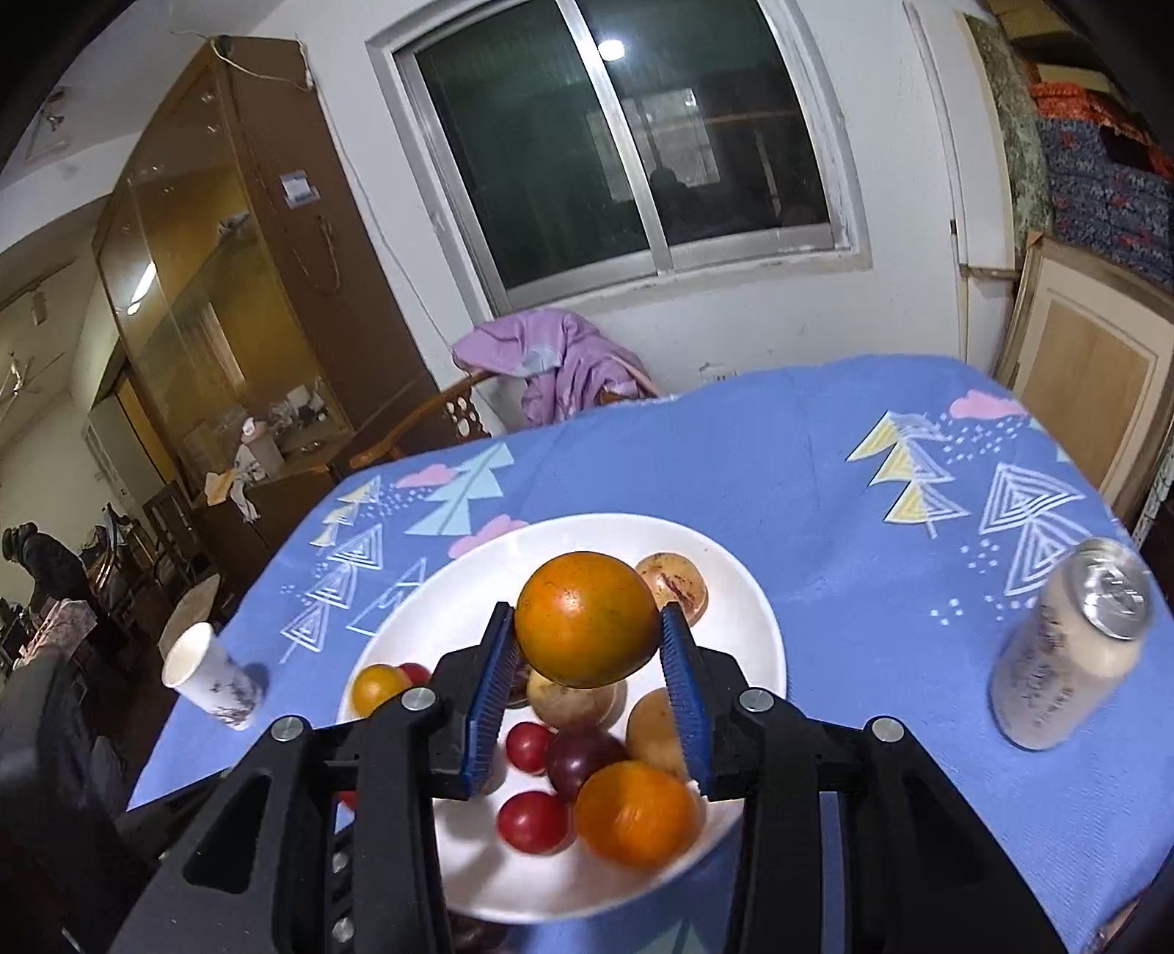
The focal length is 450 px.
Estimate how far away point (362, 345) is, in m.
1.12
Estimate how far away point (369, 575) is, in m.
0.40
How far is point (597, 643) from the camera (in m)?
0.10
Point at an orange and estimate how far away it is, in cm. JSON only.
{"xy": [585, 618], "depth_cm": 10.3}
